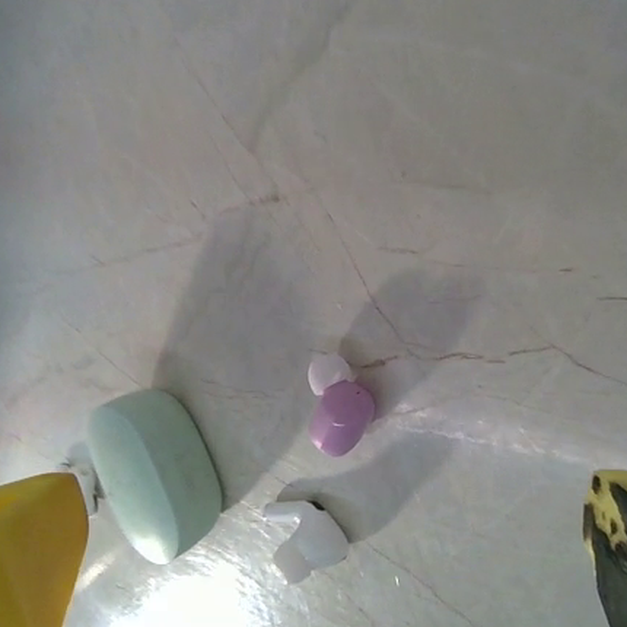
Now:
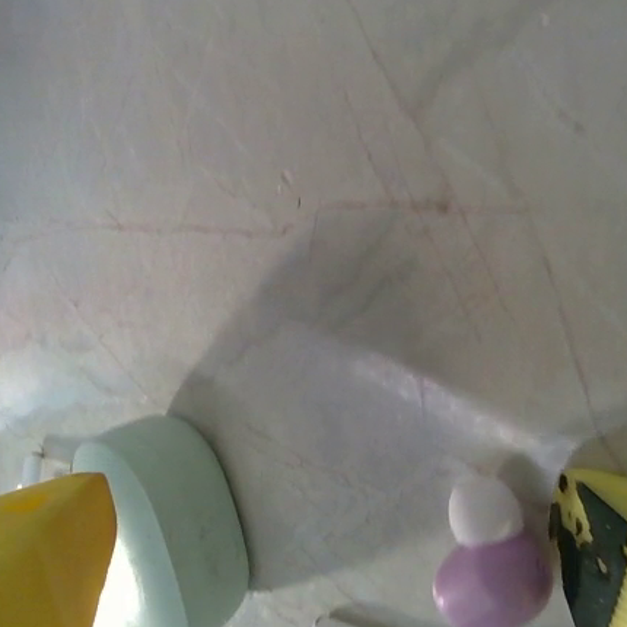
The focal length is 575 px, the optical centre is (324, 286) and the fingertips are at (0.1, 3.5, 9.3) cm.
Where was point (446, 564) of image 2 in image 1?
[315, 415]
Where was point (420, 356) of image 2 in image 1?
[284, 293]
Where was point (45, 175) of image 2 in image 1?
[47, 241]
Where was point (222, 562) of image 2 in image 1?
[195, 477]
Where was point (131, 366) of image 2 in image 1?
[122, 364]
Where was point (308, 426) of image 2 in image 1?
[236, 364]
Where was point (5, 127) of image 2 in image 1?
[15, 214]
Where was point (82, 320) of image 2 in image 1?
[85, 341]
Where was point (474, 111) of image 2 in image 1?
[278, 141]
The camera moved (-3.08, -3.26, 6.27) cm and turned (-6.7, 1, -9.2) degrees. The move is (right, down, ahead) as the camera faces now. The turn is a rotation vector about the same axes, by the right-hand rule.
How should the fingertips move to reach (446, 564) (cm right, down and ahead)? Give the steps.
In image 1: (315, 415)
Lens distortion: small
Corrected for the turn = (315, 415) rotated by (6.7, -1, 9.2) degrees = (290, 342)
Disparity in y = 342 - 564 = -222 px
Pixels from centre = 342 - 286 = 56 px
Depth = (focal length * move down - pixels from centre * move ahead) / disparity = (575 * (-3.26) - 56 * 6.27) / (-222) = (-1874.5 - 351.12) / (-222) = -2225.62 / (-222) = 10.0 cm
Right of the camera = (x - centre x) * depth / focal length = (446 - 324) * 10.0 / 575 = 2.1 cm
Down from the camera = (y - centre y) * depth / focal length = (564 - 286) * 10.0 / 575 = 4.8 cm
From the fingertips = (right, down, depth) - fingertips = (2.1, 4.8, 10.0) - (0.1, 3.5, 9.3) = (2.0, 1.3, 0.7) cm
Would the fingertips close on that exact spot? maybe
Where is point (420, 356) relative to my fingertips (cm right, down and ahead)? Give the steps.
In image 1: (284, 293)
Lens distortion: small
Corrected for the turn = (284, 293) rotated by (6.7, -1, 9.2) degrees = (278, 218)
Disparity in x = 278 - 420 = -142 px
Pixels from centre = 278 - 324 = -46 px
Depth = (focal length * move right - pixels from centre * move ahead) / disparity = (575 * (-3.08) - (-46) * 6.27) / (-142) = (-1771 - (-288.42)) / (-142) = -1482.58 / (-142) = 10.4 cm
Right of the camera = (x - centre x) * depth / focal length = (420 - 324) * 10.4 / 575 = 1.7 cm
Down from the camera = (y - centre y) * depth / focal length = (356 - 286) * 10.4 / 575 = 1.3 cm
From the fingertips = (right, down, depth) - fingertips = (1.7, 1.3, 10.4) - (0.1, 3.5, 9.3) = (1.6, -2.2, 1.1) cm
Would the fingertips close on that exact spot? no
